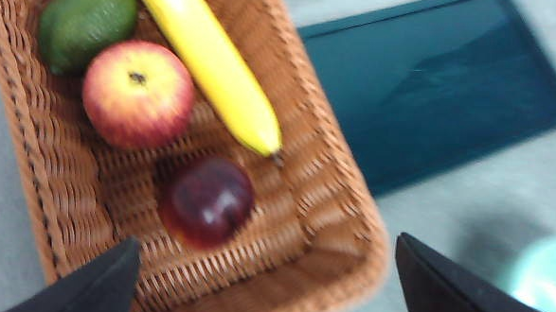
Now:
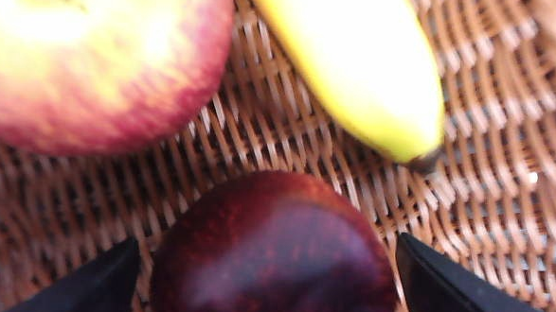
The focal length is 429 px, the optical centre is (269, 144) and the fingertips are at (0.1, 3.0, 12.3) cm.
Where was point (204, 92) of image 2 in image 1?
[182, 119]
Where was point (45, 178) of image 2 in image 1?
[110, 171]
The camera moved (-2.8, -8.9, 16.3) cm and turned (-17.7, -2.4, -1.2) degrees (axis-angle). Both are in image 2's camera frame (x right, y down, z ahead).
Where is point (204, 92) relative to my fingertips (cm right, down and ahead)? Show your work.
In image 1: (182, 119)
Lens distortion: small
With the camera's turn undone = (182, 119) rotated by (17.7, 2.4, 1.2) degrees = (197, -22)
Shift in y = -22 - 92 = -114 px
Pixels from centre = -22 - 144 = -166 px
Depth = (focal length * move down - pixels from centre * move ahead) / shift = (429 * (-8.9) - (-166) * 16.3) / (-114) = (-3818.1 - (-2705.8)) / (-114) = -1112.3 / (-114) = 9.8 cm
Right of the camera = (x - centre x) * depth / focal length = (204 - 269) * 9.8 / 429 = -1.5 cm
Down from the camera = (y - centre y) * depth / focal length = (92 - 144) * 9.8 / 429 = -1.2 cm
From the fingertips = (right, down, depth) - fingertips = (-1.5, -1.2, 9.8) - (0.1, 3.0, 12.3) = (-1.6, -4.2, -2.5) cm
Would the fingertips close on that exact spot? no
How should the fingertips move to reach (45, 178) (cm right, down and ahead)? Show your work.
In image 1: (110, 171)
Lens distortion: small
With the camera's turn undone = (110, 171) rotated by (17.7, 2.4, 1.2) degrees = (127, 34)
Shift in y = 34 - 178 = -144 px
Pixels from centre = 34 - 144 = -110 px
Depth = (focal length * move down - pixels from centre * move ahead) / shift = (429 * (-8.9) - (-110) * 16.3) / (-144) = (-3818.1 - (-1793)) / (-144) = -2025.1 / (-144) = 14.1 cm
Right of the camera = (x - centre x) * depth / focal length = (45 - 269) * 14.1 / 429 = -7.4 cm
Down from the camera = (y - centre y) * depth / focal length = (178 - 144) * 14.1 / 429 = 1.1 cm
From the fingertips = (right, down, depth) - fingertips = (-7.4, 1.1, 14.1) - (0.1, 3.0, 12.3) = (-7.5, -1.9, 1.8) cm
Would the fingertips close on that exact spot? no
